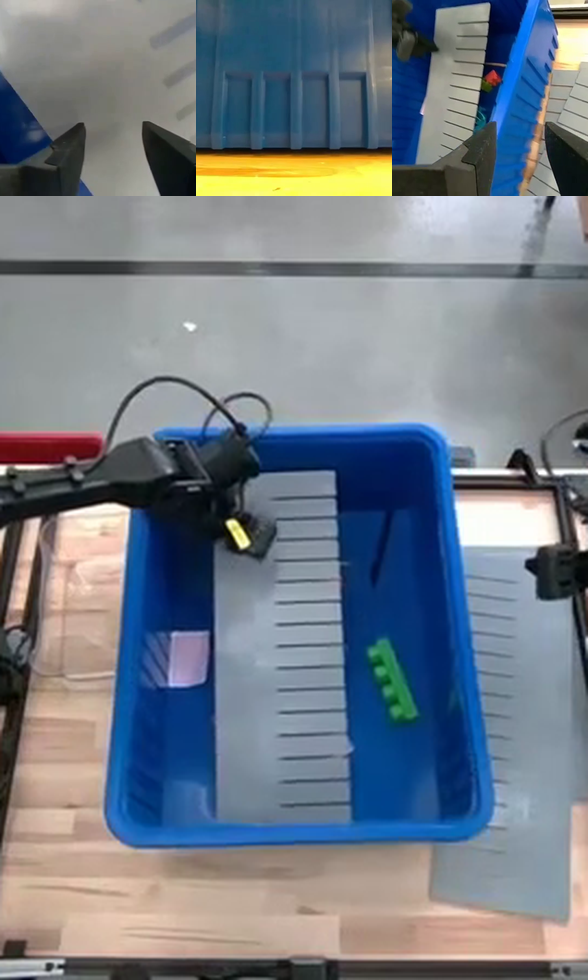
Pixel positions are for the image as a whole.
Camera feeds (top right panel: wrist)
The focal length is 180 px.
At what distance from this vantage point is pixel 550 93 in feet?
1.304

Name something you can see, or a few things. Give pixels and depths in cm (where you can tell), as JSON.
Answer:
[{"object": "green block", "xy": [488, 85], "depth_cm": 42.4}, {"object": "panel", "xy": [458, 65]}]

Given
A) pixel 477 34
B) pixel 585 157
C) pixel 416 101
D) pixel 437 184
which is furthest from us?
pixel 416 101

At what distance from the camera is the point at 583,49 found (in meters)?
0.390

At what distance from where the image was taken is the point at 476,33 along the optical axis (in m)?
0.378

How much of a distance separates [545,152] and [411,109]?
0.375m

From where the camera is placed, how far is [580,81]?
370 mm

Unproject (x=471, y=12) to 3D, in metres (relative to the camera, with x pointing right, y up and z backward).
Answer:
(-0.040, 0.185, -0.385)

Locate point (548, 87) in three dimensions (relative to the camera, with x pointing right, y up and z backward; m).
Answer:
(0.137, 0.025, -0.401)

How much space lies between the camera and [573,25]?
415 mm

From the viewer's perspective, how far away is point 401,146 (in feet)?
1.615

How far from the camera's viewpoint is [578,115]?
1.169 ft

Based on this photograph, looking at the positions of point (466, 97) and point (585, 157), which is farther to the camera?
point (466, 97)

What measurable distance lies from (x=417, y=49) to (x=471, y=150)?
39.7cm

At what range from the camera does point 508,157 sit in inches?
10.42

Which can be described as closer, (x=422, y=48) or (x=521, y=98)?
(x=521, y=98)

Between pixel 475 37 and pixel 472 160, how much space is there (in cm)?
35.3

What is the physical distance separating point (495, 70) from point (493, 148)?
0.361 meters
